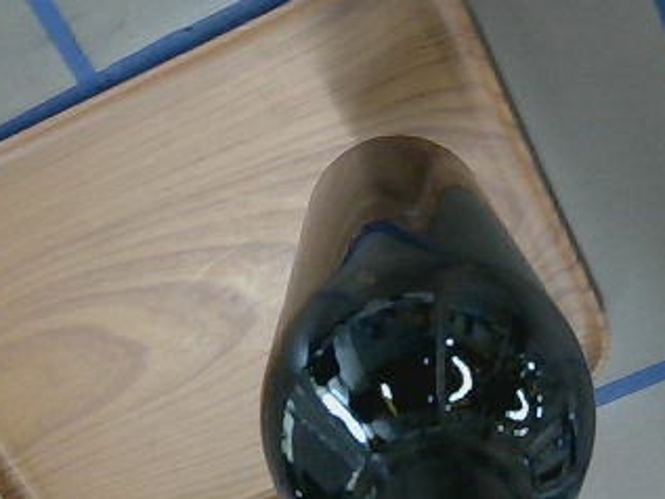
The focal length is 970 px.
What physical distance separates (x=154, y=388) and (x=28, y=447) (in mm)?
73

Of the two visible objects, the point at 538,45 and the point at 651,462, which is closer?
the point at 538,45

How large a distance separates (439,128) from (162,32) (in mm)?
128

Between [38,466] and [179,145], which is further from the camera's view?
[38,466]

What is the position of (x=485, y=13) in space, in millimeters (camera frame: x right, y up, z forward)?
(66, 102, 413)

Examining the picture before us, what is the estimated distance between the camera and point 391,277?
20.5cm

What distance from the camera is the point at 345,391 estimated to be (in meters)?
0.19

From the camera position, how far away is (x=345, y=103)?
42.8 cm

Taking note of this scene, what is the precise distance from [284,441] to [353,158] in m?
0.15

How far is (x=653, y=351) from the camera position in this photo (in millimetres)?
466

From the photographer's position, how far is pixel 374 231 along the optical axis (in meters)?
0.24

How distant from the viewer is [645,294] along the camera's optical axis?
1.496 feet

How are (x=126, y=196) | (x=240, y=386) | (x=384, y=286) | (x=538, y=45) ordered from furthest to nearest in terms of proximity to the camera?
(x=240, y=386), (x=126, y=196), (x=538, y=45), (x=384, y=286)

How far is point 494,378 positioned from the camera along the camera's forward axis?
189mm

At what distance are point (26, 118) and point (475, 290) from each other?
0.977 feet

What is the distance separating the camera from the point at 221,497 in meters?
0.50

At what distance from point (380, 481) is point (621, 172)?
298 mm

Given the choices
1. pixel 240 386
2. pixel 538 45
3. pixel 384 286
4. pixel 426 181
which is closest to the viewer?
pixel 384 286

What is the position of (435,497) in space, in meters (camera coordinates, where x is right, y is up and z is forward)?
(0.017, -0.041, 0.160)

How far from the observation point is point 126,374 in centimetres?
48.0

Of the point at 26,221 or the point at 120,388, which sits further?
the point at 120,388

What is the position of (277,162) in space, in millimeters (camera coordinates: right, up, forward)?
(-24, 39, 439)

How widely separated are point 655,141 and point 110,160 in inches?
9.66
